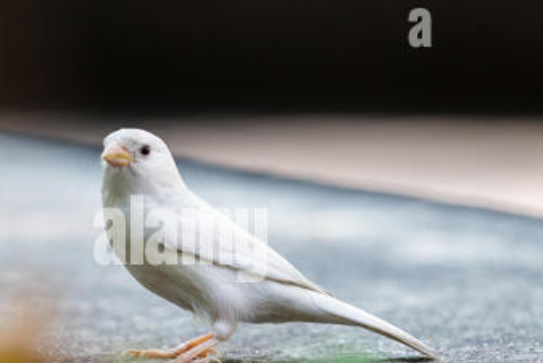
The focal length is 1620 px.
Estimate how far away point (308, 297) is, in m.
0.527
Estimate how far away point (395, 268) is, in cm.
70.5
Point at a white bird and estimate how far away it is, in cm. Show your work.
Position in the image: (205, 258)
Edge pixels: (102, 165), (434, 355)
Span in pixels = √((434 − 102)² + (355 − 165)²) = 383 px
Actual span ≈ 12.3 cm
Depth = focal length × actual span ÷ span in pixels = 1620 × 12.3 ÷ 383 = 52.0 cm
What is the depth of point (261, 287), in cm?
52.5
